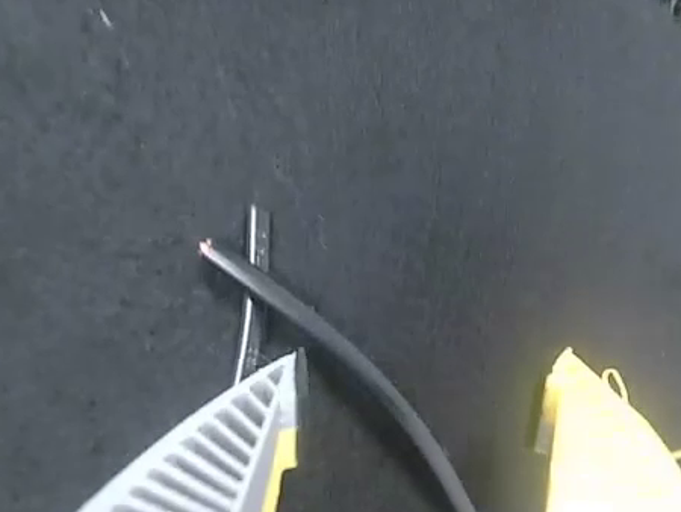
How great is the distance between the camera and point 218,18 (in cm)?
14.2

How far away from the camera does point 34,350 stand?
4.77 inches

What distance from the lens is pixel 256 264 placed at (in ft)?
0.447

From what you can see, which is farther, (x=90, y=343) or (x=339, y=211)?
(x=339, y=211)

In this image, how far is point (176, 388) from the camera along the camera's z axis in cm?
12.8

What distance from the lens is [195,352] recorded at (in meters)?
0.131

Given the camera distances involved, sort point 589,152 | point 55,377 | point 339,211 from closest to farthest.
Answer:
point 55,377 → point 339,211 → point 589,152

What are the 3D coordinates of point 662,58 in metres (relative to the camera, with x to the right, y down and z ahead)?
(0.088, -0.054, 0.187)

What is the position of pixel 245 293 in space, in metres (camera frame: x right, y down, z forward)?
(-0.018, 0.007, 0.134)

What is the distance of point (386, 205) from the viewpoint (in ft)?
0.490

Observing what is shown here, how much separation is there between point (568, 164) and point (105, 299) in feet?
0.367

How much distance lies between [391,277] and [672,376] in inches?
3.21

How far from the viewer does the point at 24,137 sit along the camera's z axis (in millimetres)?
126

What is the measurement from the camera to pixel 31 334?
121 millimetres

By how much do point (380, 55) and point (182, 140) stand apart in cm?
4.9

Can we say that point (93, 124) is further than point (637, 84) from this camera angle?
No

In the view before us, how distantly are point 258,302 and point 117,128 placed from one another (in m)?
0.041
